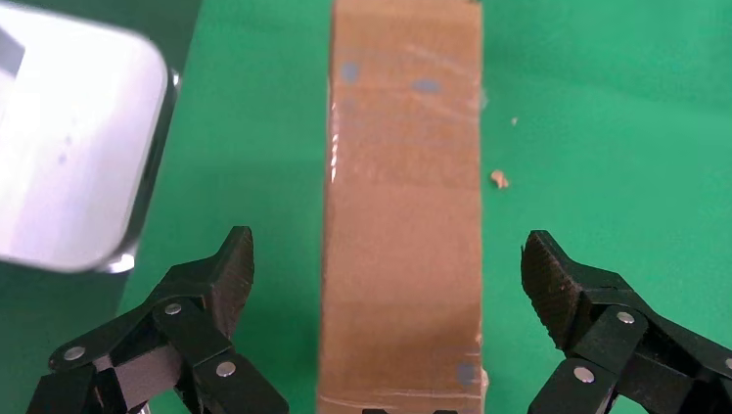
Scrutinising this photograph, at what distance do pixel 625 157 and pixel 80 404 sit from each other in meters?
0.435

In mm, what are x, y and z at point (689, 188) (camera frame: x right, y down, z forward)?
(293, -17, 385)

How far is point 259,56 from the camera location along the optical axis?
1.315 ft

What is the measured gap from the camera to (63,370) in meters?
0.081

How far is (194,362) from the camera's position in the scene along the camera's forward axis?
0.084 m

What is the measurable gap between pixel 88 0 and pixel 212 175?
22.0cm

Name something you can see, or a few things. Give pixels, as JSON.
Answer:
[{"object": "box", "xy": [404, 202]}]

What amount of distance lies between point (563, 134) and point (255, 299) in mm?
311

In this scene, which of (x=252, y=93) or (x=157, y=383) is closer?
(x=157, y=383)

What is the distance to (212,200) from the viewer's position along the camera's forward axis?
1.230 ft

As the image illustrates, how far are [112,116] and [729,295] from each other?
57.0 cm

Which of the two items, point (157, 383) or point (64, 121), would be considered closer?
point (157, 383)

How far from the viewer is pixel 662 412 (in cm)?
9.6

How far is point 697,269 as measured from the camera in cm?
37.2

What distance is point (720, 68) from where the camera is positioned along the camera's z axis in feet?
1.337

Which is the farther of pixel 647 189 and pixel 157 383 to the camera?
pixel 647 189

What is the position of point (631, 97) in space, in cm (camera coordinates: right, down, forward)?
(24.9, -10.3, 40.0)

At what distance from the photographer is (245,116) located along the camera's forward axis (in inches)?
15.34
